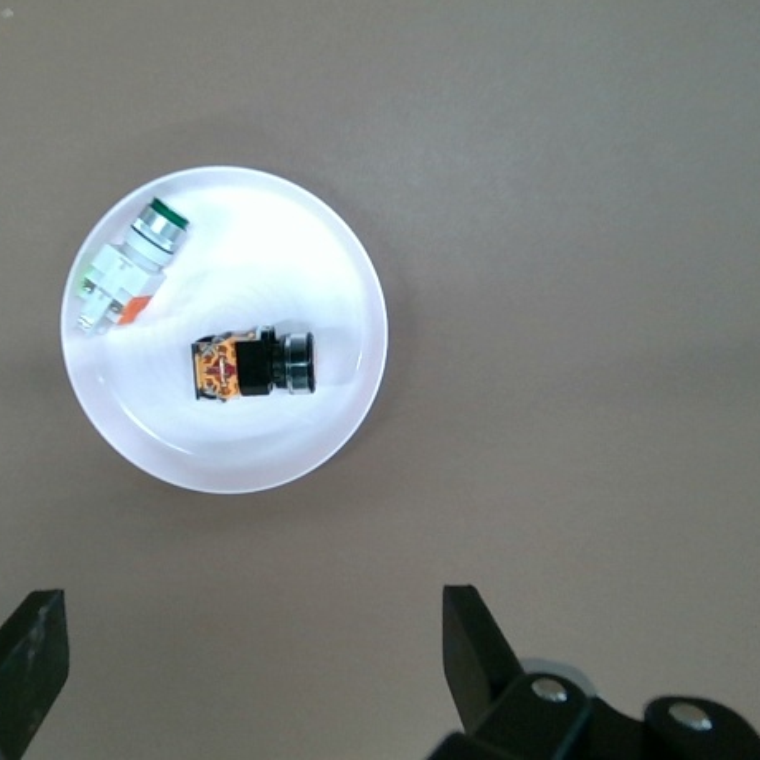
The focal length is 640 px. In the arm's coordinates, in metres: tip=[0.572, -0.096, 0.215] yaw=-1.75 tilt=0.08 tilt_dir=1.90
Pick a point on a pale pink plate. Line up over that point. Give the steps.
Pale pink plate: at (261, 450)
Going straight down, the gripper lands at: (300, 409)
Offset right in the image: about -0.024 m
Offset up in the image: about -0.025 m
Image right, in the arm's axes = (cos(yaw), sin(yaw)) = (cos(-1.75), sin(-1.75)) = (-0.178, -0.984)
Image up, in the arm's axes = (-sin(yaw), cos(yaw)) = (0.984, -0.178)
Move = offset right * image right + offset up * image up = -0.024 * (-0.178, -0.984) + (-0.025) * (0.984, -0.178) = (-0.020, 0.028) m
Target = tip + move = (0.572, -0.096) + (-0.020, 0.028) = (0.552, -0.068) m
Distance to move = sqrt((-0.020)^2 + 0.028^2) = 0.034 m
Already lined up (within 0.02 m)? 0.034 >= 0.02, so no
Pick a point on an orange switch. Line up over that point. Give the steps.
Orange switch: at (251, 365)
Going straight down, the gripper lands at: (300, 409)
Offset right in the image: about -0.025 m
Offset up in the image: about 0.030 m
Image right, in the arm's axes = (cos(yaw), sin(yaw)) = (cos(-1.75), sin(-1.75)) = (-0.178, -0.984)
Image up, in the arm's axes = (-sin(yaw), cos(yaw)) = (0.984, -0.178)
Move = offset right * image right + offset up * image up = -0.025 * (-0.178, -0.984) + 0.030 * (0.984, -0.178) = (0.034, 0.019) m
Target = tip + move = (0.572, -0.096) + (0.034, 0.019) = (0.606, -0.077) m
Distance to move = sqrt(0.034^2 + 0.019^2) = 0.039 m
Already lined up (within 0.02 m)? 0.039 >= 0.02, so no
